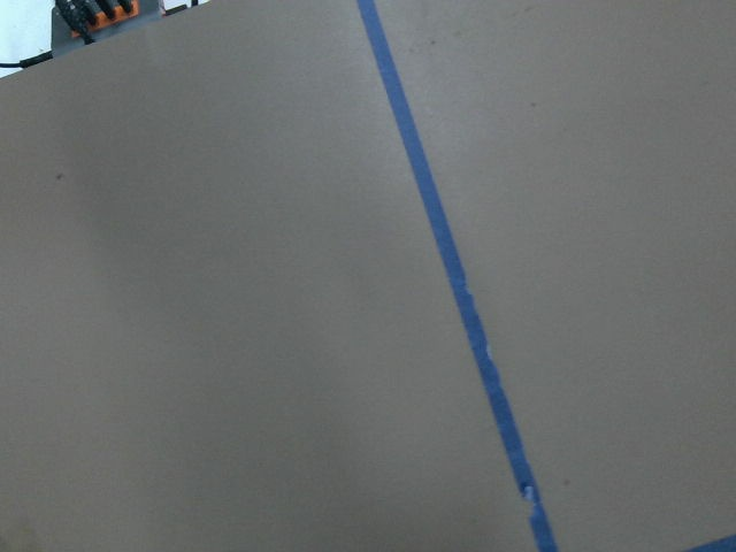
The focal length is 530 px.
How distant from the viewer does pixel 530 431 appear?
29.6 cm

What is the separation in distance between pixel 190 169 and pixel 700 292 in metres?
0.309

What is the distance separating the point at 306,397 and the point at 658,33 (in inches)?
11.90

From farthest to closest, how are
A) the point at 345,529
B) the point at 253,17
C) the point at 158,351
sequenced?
the point at 253,17 → the point at 158,351 → the point at 345,529

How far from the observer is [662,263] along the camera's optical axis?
0.303 meters

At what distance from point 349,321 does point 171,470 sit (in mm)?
134

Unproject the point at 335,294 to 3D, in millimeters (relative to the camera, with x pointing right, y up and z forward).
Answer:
(-20, -12, 314)

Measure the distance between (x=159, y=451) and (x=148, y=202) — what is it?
14.9 cm

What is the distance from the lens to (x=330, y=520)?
297 millimetres

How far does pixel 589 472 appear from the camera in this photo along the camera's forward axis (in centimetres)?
29.1

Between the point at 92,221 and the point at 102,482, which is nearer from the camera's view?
the point at 102,482

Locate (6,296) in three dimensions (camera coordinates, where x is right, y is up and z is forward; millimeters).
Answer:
(-225, -14, 328)

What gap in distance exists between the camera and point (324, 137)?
327 millimetres

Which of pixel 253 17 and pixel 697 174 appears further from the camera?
pixel 253 17

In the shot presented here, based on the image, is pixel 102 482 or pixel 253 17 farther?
pixel 253 17

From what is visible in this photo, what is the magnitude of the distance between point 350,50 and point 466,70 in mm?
73

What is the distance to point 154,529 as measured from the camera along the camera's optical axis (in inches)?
11.96

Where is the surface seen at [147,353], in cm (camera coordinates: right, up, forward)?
(-13.2, -4.7, 31.7)

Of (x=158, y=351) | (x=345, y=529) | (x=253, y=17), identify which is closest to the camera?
(x=345, y=529)

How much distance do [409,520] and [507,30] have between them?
295mm

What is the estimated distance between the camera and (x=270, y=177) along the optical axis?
1.069 feet

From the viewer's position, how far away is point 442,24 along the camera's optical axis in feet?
1.083

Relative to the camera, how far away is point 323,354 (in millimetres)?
310
